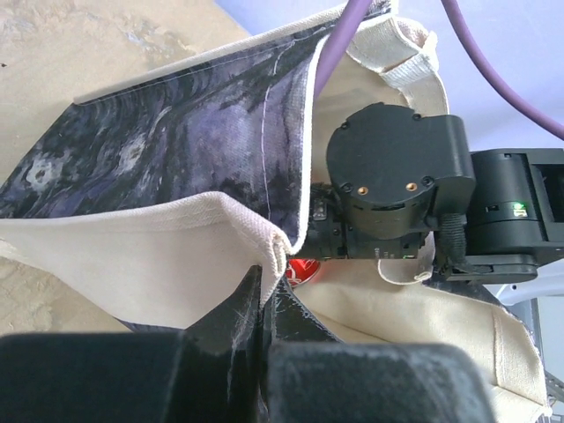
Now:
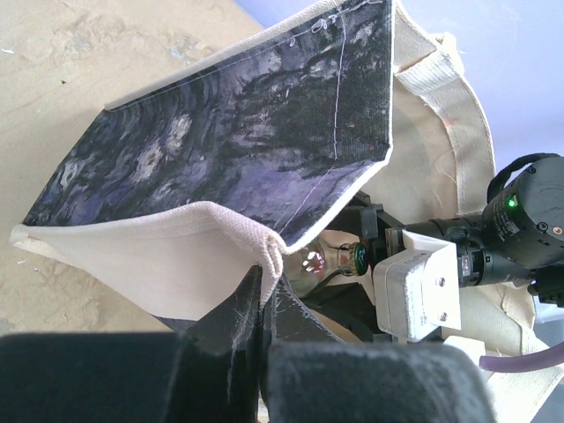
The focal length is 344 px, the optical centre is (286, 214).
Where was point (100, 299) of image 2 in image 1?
[53, 303]
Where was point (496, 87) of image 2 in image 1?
[462, 77]
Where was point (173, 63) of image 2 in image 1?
[131, 49]
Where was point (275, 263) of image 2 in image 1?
moved
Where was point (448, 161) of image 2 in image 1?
hidden
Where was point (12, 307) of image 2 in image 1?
out of view
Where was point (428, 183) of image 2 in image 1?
hidden
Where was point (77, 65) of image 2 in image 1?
[18, 47]
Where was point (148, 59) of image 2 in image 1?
[103, 43]
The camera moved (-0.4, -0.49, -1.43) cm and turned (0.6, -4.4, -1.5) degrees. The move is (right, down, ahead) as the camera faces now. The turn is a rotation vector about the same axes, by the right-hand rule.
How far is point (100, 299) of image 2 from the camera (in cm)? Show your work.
Same point in image 1: (53, 303)
Lens distortion: small
With the camera's turn undone = (53, 303) rotated by (-0.6, 4.4, 1.5) degrees = (87, 297)
Shift in x = 87 - 100 = -13 px
Pixels from centre = 87 - 286 = -199 px
Depth = (focal length * move right - pixels from centre * move ahead) / shift = (344 * (-0.4) - (-199) * (-1.43)) / (-13) = (-137.6 - 284.57) / (-13) = -422.17 / (-13) = 32.5 cm
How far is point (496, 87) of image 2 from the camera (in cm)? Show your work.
Same point in image 1: (462, 77)
Lens distortion: small
With the camera's turn undone = (462, 77) rotated by (-0.6, 4.4, 1.5) degrees = (500, 80)
Shift in y = 80 - 87 = -7 px, too small to triangulate
Depth by eye ~ 53.4 cm
